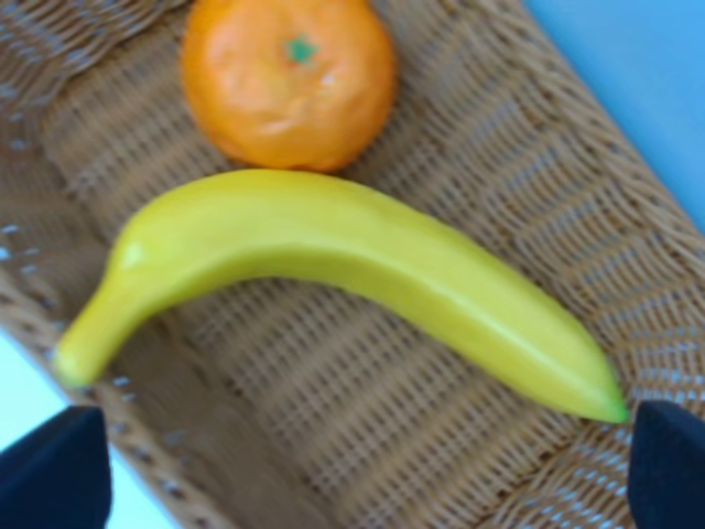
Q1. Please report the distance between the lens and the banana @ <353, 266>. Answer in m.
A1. Approx. 0.231m

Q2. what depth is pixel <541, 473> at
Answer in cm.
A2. Approx. 29.0cm

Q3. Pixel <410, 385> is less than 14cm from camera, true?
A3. No

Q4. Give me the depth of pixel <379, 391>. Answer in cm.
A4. Approx. 28.3cm

